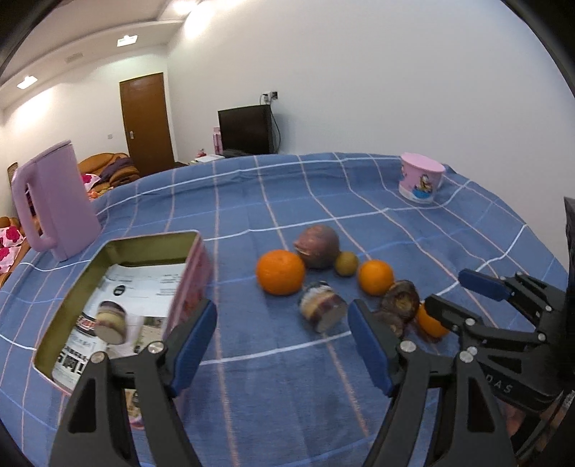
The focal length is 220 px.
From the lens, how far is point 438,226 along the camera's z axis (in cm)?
30.6

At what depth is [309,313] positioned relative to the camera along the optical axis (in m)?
0.17

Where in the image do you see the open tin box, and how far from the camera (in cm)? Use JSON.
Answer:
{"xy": [119, 252], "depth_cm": 23.7}

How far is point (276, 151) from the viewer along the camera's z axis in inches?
66.27

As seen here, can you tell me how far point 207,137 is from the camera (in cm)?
255.2

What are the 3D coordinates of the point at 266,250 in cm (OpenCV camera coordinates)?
(-1.9, 0.6, 27.0)

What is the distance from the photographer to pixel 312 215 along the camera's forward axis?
1.116 feet

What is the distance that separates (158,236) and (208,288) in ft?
0.29

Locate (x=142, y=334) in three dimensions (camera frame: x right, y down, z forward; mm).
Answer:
(-132, 85, 167)

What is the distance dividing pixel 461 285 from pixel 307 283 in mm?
159

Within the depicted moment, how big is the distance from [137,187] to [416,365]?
51.4 cm

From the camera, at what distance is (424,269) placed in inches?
8.78

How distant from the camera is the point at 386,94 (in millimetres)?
854

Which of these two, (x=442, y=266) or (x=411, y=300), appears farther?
(x=442, y=266)

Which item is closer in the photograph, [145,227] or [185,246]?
[185,246]

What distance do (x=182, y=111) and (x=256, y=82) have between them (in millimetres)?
2147

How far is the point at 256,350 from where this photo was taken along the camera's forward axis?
16.1 cm

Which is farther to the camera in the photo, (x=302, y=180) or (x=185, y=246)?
(x=302, y=180)
